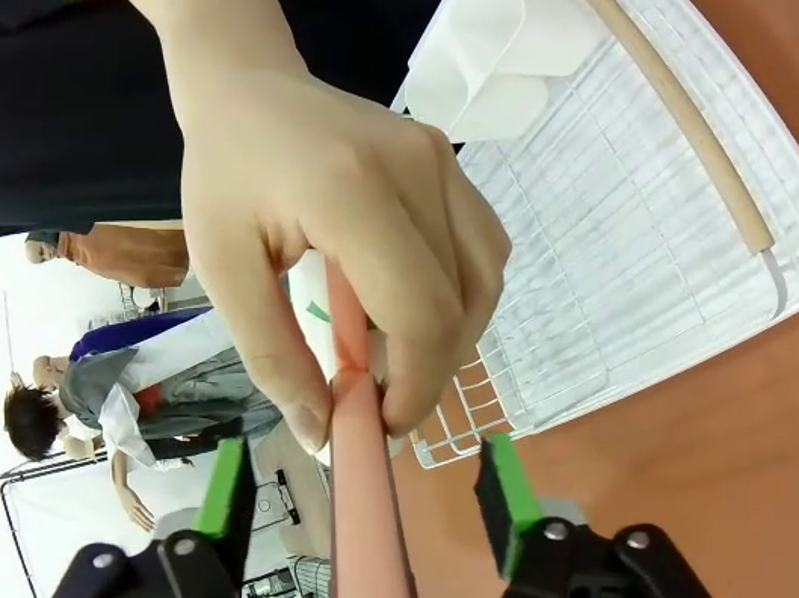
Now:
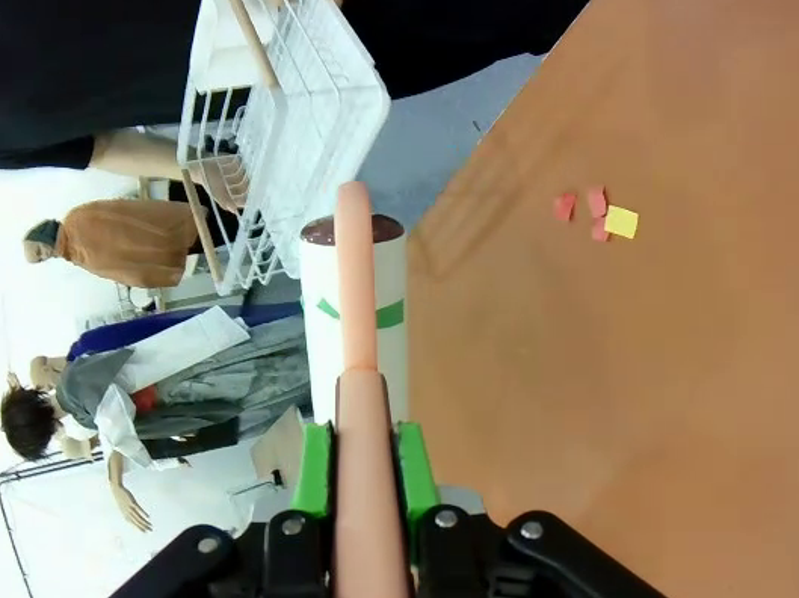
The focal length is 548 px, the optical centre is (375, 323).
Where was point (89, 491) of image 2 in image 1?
[93, 491]
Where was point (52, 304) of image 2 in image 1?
[54, 304]
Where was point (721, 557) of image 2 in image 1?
[728, 554]
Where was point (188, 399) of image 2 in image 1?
[191, 399]
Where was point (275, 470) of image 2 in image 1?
[279, 470]
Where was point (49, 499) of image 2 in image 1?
[52, 499]
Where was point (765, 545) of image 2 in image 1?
[772, 541]
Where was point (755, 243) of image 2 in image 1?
hidden
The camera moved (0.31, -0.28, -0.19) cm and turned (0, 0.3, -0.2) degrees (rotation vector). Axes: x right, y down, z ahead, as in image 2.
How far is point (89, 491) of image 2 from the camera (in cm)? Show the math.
Same point in image 1: (93, 491)
Lens distortion: too large to triangulate
Depth by eye ≈ 294.0 cm
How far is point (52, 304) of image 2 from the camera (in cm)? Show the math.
Same point in image 1: (54, 304)
Lens distortion: too large to triangulate
Depth by eye ≈ 346.5 cm
